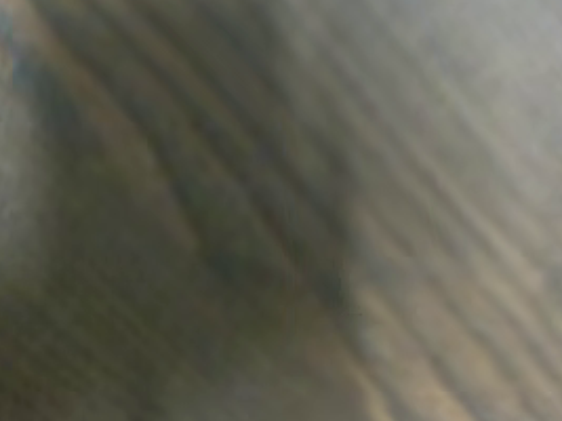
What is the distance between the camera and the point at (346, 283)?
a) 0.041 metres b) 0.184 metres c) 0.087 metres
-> b)
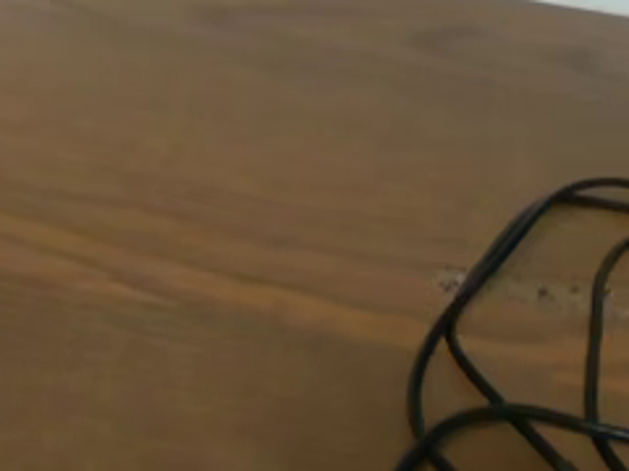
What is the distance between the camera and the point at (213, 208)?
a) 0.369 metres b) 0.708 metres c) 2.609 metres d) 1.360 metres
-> a)
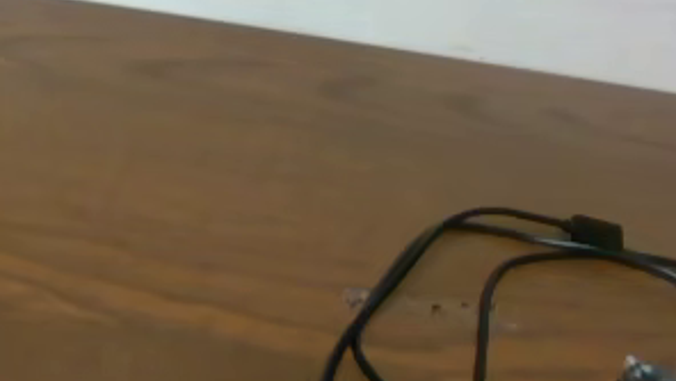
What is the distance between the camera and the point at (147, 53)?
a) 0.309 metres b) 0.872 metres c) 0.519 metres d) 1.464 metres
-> c)
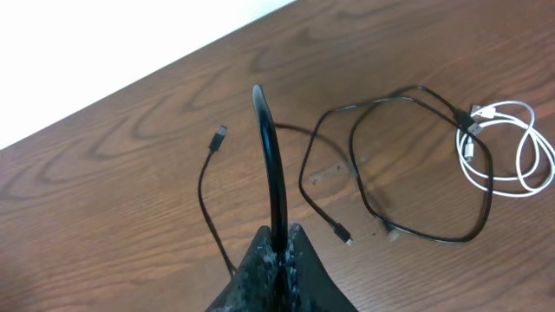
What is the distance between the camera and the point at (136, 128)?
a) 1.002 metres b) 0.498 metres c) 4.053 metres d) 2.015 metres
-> b)
